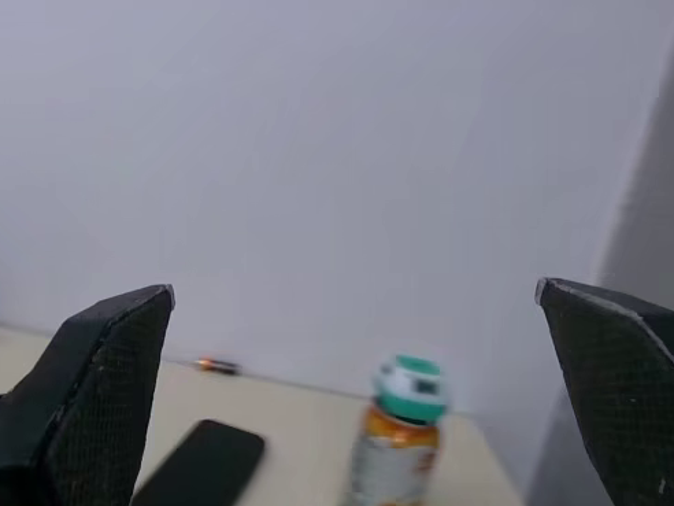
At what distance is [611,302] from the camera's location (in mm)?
86

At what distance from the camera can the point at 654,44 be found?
57.9cm

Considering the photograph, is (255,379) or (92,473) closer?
(92,473)

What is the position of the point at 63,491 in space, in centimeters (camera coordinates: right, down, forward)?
(-3.1, 2.7, 5.9)

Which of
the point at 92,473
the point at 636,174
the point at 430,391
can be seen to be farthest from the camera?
the point at 636,174

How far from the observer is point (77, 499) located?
62mm

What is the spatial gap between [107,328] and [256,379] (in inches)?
23.14

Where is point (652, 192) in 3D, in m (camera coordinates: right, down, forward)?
(0.324, -0.062, 0.574)

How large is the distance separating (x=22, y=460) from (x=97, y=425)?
1.4cm

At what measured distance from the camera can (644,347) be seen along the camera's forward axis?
7.6 cm

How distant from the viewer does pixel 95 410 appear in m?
0.067

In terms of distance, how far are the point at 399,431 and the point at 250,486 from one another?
156 millimetres

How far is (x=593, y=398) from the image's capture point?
0.089 meters

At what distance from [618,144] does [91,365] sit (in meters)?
0.644

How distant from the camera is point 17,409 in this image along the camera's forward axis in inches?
2.36

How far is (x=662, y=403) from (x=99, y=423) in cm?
7.2

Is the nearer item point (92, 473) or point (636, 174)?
point (92, 473)

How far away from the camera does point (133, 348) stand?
8.2 centimetres

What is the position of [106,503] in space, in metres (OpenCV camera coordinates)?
(-0.031, 0.034, 0.070)

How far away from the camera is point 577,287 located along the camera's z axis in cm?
9.9

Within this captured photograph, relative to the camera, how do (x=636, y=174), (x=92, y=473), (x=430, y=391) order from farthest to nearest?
(x=636, y=174), (x=430, y=391), (x=92, y=473)
